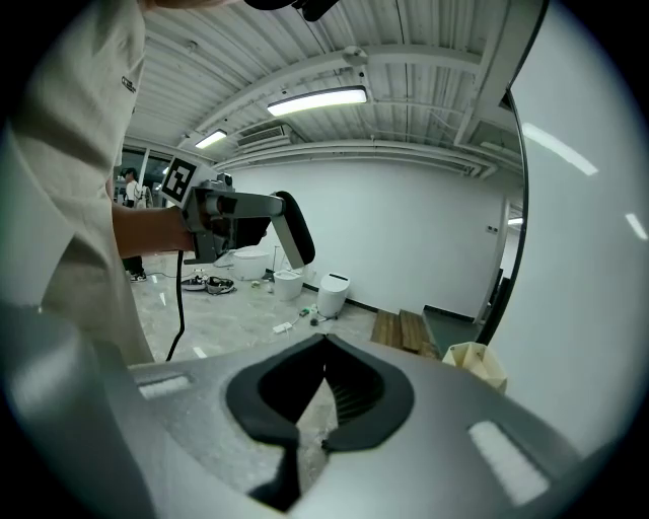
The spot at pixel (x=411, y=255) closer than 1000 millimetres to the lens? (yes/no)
no
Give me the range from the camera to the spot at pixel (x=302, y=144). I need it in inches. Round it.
It's 87 inches away.
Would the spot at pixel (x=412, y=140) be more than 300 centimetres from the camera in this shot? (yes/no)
no
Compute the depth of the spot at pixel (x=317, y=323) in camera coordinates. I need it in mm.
Close to 1841 millimetres.
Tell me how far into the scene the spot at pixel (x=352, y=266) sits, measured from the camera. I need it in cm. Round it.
Approximately 250 centimetres.
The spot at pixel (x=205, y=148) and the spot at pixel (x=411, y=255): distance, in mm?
5158 millimetres or so.
